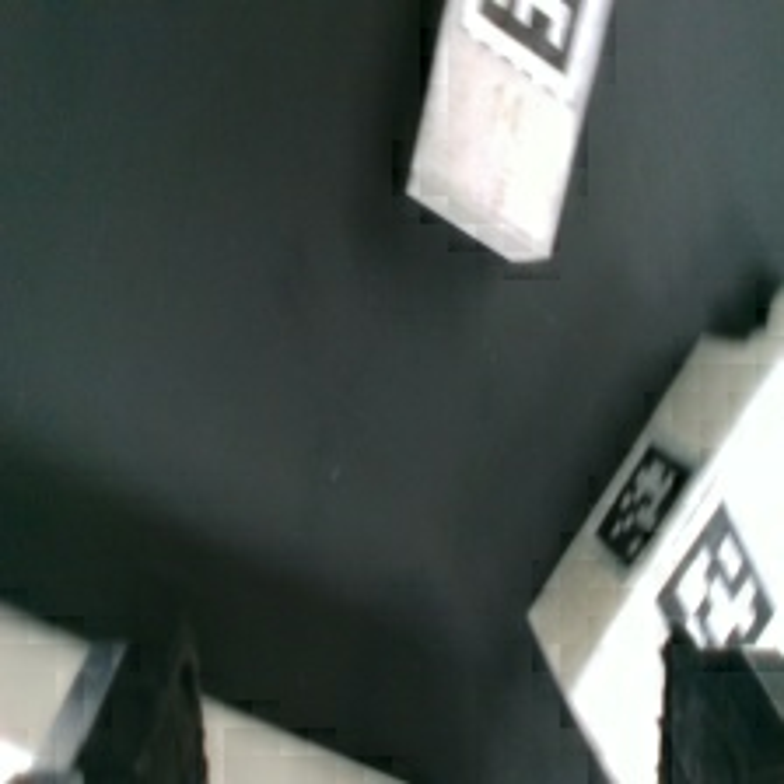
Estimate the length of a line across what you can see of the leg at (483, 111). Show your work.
Real span ≈ 3.2 cm
Edges: (425, 97), (578, 135)
Span in pixels = √((578 - 425)² + (135 - 97)²) = 158 px
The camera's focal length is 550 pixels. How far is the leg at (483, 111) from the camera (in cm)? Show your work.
Distance = focal length × real span / span in pixels = 550 × 3.2 / 158 = 11.1 cm
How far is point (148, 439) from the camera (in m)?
0.14
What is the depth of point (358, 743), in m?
0.15
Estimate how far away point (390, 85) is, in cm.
14.1
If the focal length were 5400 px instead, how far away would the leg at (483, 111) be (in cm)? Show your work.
Distance = focal length × real span / span in pixels = 5400 × 3.2 / 158 = 109.4 cm
